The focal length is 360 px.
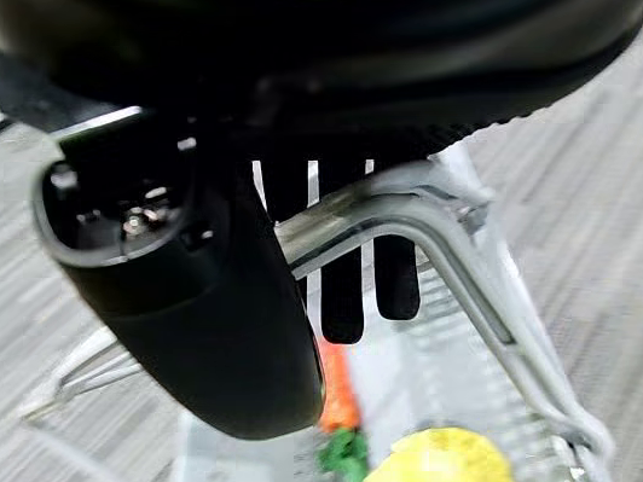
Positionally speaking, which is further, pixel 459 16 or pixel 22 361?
pixel 22 361

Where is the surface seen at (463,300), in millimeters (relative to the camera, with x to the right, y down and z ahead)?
(42, 17, 107)

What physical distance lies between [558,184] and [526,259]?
0.709 ft

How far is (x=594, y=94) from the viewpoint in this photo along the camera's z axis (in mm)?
958

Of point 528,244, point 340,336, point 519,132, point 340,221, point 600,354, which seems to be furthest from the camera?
point 519,132

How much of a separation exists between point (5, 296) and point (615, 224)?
1473mm

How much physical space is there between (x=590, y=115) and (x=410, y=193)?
42.11 inches

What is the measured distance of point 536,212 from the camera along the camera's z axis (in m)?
0.774

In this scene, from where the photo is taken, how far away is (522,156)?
34.63 inches

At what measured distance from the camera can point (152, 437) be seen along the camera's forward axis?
0.644 m

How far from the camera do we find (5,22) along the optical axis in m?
0.045

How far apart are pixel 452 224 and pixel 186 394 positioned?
0.234ft

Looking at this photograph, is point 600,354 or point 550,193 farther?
point 550,193

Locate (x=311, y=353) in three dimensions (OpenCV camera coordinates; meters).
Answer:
(-0.002, 0.023, 0.072)

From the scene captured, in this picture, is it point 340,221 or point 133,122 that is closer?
point 133,122

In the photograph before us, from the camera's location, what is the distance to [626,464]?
0.476m

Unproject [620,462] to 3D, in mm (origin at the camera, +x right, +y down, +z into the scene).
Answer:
(404, 299, 479)

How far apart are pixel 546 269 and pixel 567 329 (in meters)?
0.120

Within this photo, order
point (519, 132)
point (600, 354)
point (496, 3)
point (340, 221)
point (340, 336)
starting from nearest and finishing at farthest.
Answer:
point (496, 3)
point (340, 221)
point (340, 336)
point (600, 354)
point (519, 132)

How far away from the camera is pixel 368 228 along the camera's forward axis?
90mm

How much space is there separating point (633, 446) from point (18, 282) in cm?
139.9

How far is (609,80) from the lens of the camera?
3.216ft

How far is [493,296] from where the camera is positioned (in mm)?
106
